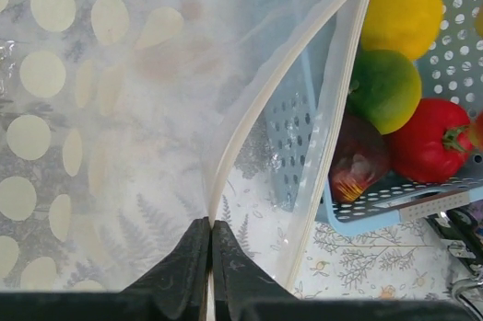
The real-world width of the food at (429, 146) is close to 3.1 inches.
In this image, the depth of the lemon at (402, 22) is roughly 12.7 inches.
